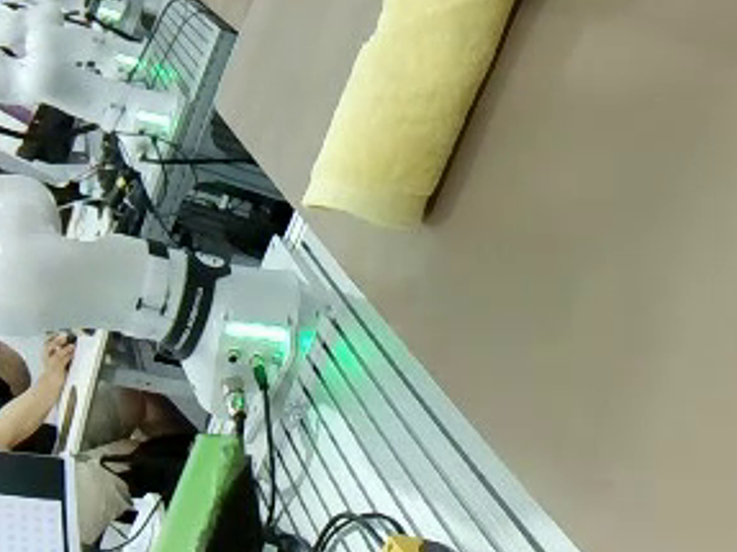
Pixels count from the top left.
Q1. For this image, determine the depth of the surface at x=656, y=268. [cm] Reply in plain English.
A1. 41.3 cm, roughly.

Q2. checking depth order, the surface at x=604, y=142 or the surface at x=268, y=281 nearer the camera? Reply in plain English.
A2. The surface at x=604, y=142 is closer to the camera.

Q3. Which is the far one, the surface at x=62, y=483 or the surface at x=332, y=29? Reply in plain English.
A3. It's the surface at x=62, y=483.

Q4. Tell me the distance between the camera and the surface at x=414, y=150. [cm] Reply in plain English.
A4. Depth: 57.9 cm.

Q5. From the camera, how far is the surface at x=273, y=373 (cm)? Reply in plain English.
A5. Estimated at 109.0 cm.

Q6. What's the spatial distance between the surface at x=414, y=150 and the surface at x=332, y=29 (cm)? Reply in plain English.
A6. It comes to 34.3 cm.

